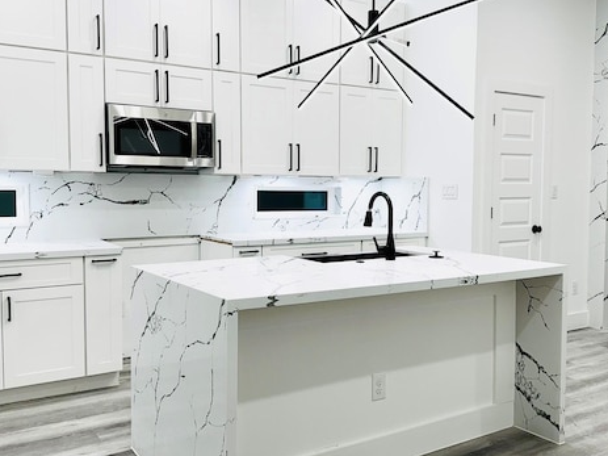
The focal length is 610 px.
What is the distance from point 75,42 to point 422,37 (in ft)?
9.23

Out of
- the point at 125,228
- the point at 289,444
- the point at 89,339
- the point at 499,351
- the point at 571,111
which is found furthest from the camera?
the point at 571,111

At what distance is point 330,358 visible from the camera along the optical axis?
2.57 metres

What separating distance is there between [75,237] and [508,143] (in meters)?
3.42

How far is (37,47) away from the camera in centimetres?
379

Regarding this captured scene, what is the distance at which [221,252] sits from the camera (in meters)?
4.34

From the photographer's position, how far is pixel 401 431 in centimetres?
279

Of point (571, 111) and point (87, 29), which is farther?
point (571, 111)

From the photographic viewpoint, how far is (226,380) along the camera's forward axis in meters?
2.04

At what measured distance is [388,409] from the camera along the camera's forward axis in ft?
9.04

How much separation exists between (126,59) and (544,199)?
11.6ft

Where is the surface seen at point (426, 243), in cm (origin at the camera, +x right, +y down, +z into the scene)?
(105, 13, 520)

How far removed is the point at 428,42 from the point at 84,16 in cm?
274

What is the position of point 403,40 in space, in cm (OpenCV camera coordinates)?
(86, -162, 524)

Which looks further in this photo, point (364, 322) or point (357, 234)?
point (357, 234)

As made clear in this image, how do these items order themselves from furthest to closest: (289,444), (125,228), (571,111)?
1. (571,111)
2. (125,228)
3. (289,444)

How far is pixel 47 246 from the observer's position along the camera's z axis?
3.84m

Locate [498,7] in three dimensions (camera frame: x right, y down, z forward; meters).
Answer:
(1.54, -1.75, 4.79)

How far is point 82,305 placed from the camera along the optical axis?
12.1ft

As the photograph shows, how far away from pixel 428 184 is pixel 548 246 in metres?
1.18

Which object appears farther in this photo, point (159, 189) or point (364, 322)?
point (159, 189)

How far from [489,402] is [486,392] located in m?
0.06

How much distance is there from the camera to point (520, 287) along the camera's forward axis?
314 centimetres
